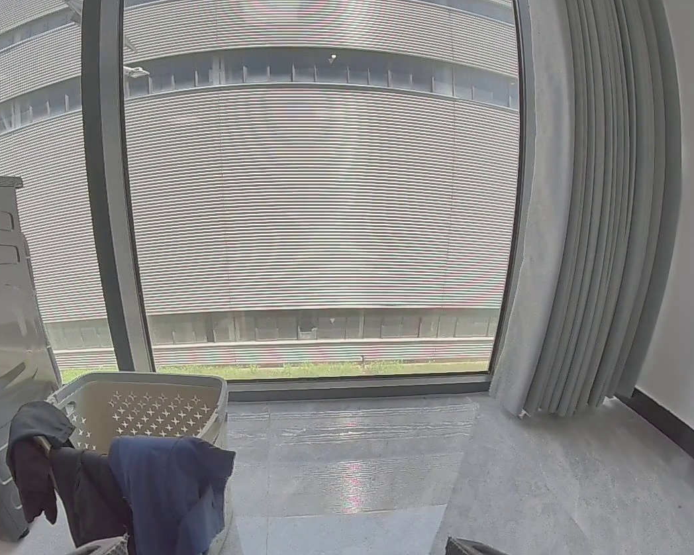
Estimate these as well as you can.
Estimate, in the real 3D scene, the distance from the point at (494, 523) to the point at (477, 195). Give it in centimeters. About 110.6 cm
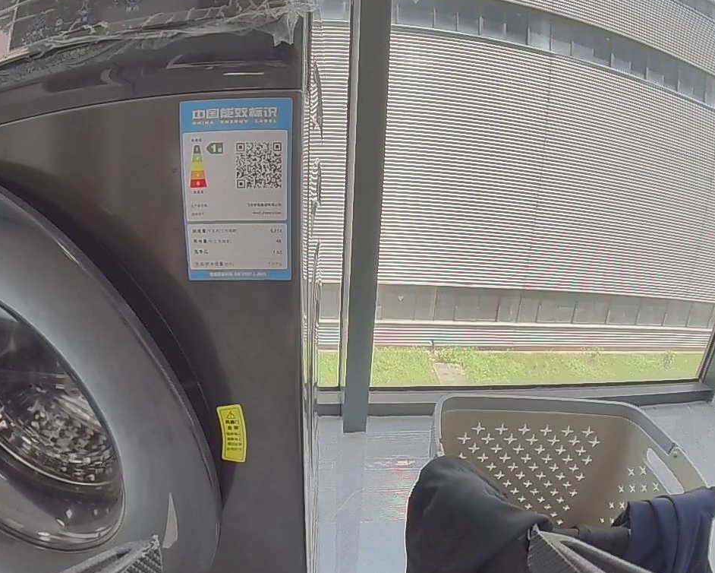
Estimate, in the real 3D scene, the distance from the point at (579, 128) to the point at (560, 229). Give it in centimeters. About 29.6 cm
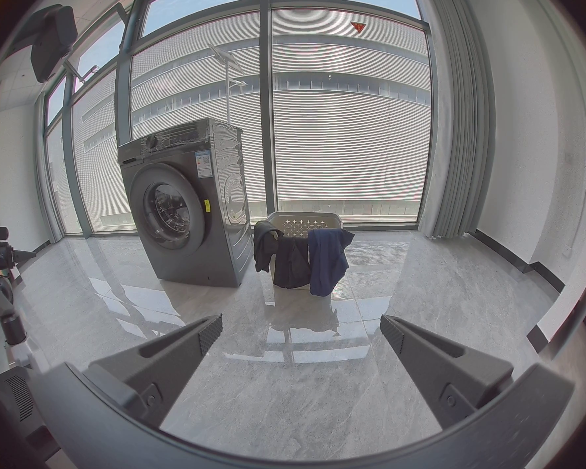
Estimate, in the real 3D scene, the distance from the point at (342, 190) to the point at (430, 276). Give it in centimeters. About 97.1 cm
